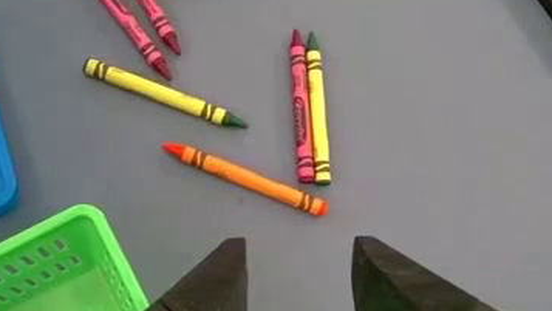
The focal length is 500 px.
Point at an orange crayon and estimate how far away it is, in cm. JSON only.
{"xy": [187, 153], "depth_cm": 25.9}
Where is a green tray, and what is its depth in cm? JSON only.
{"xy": [36, 299], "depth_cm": 23.5}
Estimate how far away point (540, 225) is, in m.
0.288
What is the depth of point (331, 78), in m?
0.292
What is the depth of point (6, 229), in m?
0.242
